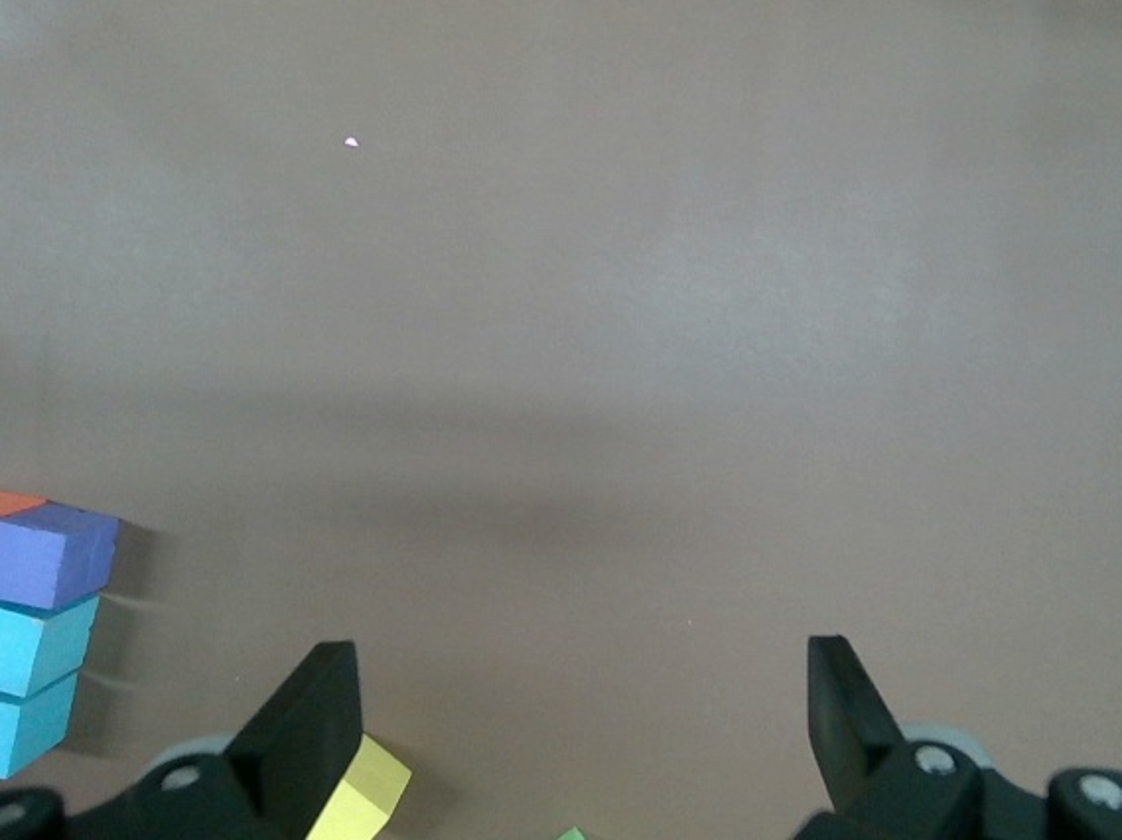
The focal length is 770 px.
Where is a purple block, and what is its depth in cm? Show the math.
Pixel: (54, 545)
Endpoints: (60, 505), (60, 606)
Apparent size = 606 - 505 = 101 px
Actual size: about 8.1 cm
Distance from the camera = focal length * actual size / apparent size = 770 * 8.1 / 101 = 61.8 cm
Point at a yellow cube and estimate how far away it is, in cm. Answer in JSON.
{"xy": [361, 805], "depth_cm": 57.0}
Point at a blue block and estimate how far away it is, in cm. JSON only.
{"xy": [42, 641], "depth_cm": 57.3}
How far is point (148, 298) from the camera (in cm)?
62.1
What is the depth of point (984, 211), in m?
0.610
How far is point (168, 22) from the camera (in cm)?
61.4
